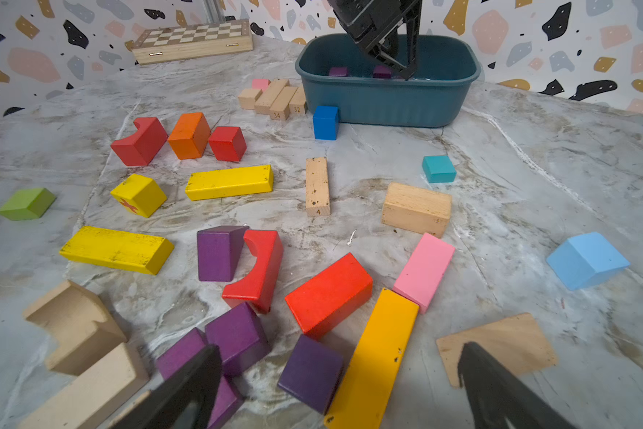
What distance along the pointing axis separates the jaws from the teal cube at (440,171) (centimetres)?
20.1cm
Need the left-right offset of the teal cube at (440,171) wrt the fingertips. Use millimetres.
right 106mm
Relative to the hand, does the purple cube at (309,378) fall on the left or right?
left
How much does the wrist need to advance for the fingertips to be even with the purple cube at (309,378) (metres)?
0.027m
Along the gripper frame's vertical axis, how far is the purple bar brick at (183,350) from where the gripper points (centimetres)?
down 6.4cm
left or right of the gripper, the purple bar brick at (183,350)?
left
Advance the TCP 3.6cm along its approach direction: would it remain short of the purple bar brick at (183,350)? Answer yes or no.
yes
